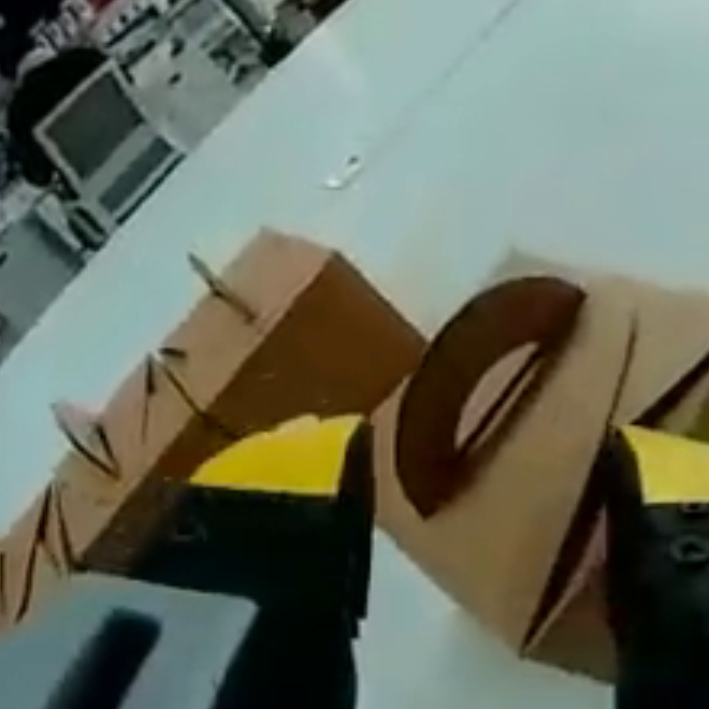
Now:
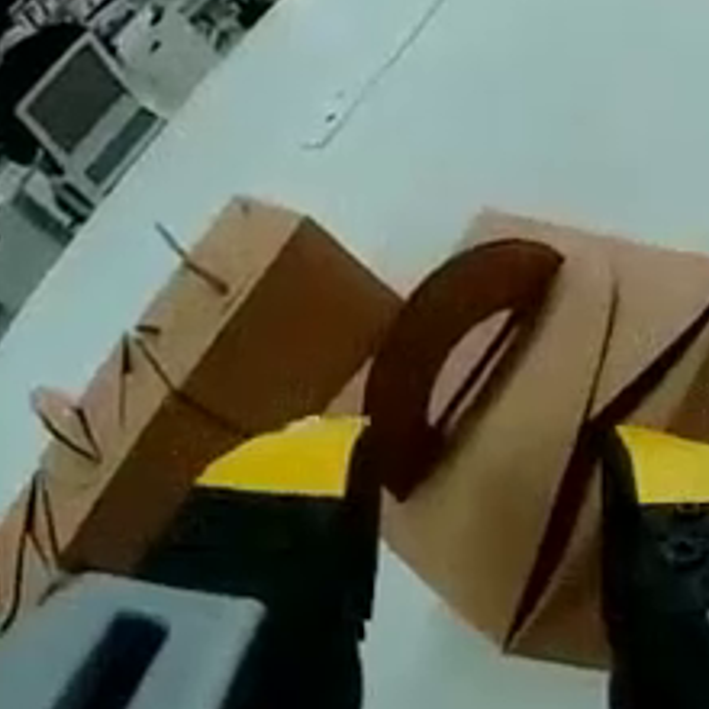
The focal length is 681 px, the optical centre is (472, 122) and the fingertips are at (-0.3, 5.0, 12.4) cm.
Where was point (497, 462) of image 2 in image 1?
[518, 482]
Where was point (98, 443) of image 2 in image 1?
[118, 458]
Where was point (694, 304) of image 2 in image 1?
[707, 338]
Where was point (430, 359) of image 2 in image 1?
[457, 388]
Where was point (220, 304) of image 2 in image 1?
[248, 332]
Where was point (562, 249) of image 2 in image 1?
[584, 287]
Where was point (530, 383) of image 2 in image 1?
[552, 410]
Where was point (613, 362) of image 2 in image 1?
[630, 392]
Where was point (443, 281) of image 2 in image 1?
[470, 316]
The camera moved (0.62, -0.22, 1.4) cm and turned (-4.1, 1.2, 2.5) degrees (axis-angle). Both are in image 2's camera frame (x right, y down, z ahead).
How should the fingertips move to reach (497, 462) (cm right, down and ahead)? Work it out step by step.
Match in image 1: (518, 482)
Lens distortion: too large to triangulate
Depth: about 13.5 cm
Right of the camera: about 0.5 cm
Down from the camera: about 7.4 cm
From the fingertips = (right, down, depth) - fingertips = (0.5, 7.4, 13.5) - (-0.3, 5.0, 12.4) = (0.8, 2.4, 1.1) cm
Between the fingers? no
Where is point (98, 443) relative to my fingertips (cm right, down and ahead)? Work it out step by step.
Match in image 1: (118, 458)
Lens distortion: too large to triangulate
Depth: about 25.1 cm
Right of the camera: about -17.1 cm
Down from the camera: about 14.6 cm
From the fingertips = (right, down, depth) - fingertips = (-17.1, 14.6, 25.1) - (-0.3, 5.0, 12.4) = (-16.8, 9.6, 12.7) cm
Between the fingers? no
